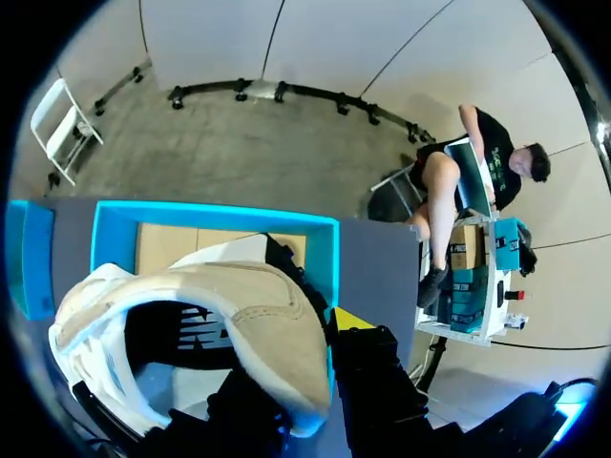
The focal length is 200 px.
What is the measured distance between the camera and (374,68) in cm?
105.7

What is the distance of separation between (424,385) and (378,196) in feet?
6.100

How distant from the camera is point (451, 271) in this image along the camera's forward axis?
1.126m

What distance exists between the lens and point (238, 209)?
23.1 centimetres

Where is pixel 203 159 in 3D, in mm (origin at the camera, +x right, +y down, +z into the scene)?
(-724, -472, 1056)

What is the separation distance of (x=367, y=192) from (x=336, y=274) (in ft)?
4.113

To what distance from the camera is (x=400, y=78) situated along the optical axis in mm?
1116

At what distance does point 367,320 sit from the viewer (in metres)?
0.433

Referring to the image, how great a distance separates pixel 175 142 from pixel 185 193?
0.399 m

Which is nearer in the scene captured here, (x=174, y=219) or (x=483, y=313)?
(x=174, y=219)

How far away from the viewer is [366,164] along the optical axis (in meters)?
1.453

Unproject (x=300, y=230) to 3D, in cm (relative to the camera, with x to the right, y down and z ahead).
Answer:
(-3.1, -0.7, 33.3)

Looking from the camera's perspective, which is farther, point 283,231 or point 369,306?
point 369,306

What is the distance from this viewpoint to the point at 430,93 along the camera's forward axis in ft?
3.923

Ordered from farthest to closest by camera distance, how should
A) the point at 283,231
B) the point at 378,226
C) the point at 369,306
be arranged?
1. the point at 378,226
2. the point at 369,306
3. the point at 283,231

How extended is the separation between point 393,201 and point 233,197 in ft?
3.743

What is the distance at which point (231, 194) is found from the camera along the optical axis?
110.2 centimetres

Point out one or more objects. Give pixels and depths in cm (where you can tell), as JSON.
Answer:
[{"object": "pale shoe", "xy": [238, 314]}, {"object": "teal shoebox", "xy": [205, 216], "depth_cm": 24.3}]
